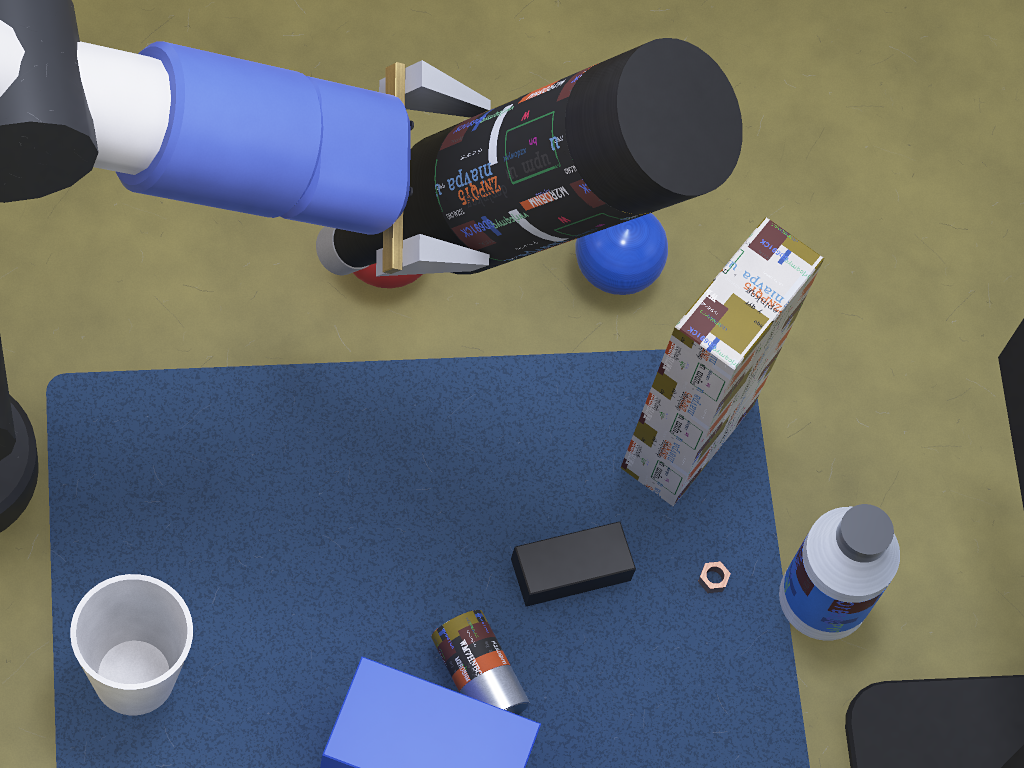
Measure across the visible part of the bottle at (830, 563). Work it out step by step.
Real span ≈ 5.3 cm
Edges: (801, 544), (879, 596)
Span in pixels = √((879 - 801)² + (596 - 544)²) = 94 px
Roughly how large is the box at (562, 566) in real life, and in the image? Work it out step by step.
Real span ≈ 6.8 cm
Edges: (517, 577), (629, 550)
Span in pixels = √((629 - 517)² + (577 - 550)²) = 115 px
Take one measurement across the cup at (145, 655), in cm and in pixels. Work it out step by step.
Real span ≈ 7.3 cm
Edges: (103, 582), (168, 696)
Span in pixels = √((168 - 103)² + (696 - 582)²) = 131 px
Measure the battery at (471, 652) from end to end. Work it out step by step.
Real span ≈ 5.8 cm
Edges: (453, 618), (500, 707)
Span in pixels = √((500 - 453)² + (707 - 618)²) = 101 px
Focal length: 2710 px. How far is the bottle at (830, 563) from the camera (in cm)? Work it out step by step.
Distance = focal length · real span / span in pixels = 2710 · 5.3 / 94 = 152.8 cm
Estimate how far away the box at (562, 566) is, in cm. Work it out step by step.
Distance = focal length · real span / span in pixels = 2710 · 6.8 / 115 = 160.2 cm
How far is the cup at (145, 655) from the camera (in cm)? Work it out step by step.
Distance = focal length · real span / span in pixels = 2710 · 7.3 / 131 = 151.0 cm
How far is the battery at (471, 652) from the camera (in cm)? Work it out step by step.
Distance = focal length · real span / span in pixels = 2710 · 5.8 / 101 = 155.6 cm
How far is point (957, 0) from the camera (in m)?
1.793
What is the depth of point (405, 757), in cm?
146.6
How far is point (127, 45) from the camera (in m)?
1.709
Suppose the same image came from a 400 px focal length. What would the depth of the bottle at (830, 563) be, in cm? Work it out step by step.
Distance = focal length · real span / span in pixels = 400 · 5.3 / 94 = 22.6 cm
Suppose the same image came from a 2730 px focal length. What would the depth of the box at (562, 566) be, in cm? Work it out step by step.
Distance = focal length · real span / span in pixels = 2730 · 6.8 / 115 = 161.4 cm
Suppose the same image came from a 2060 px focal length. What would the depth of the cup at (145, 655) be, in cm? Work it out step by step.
Distance = focal length · real span / span in pixels = 2060 · 7.3 / 131 = 114.8 cm
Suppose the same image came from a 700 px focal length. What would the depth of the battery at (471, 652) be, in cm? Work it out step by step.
Distance = focal length · real span / span in pixels = 700 · 5.8 / 101 = 40.2 cm
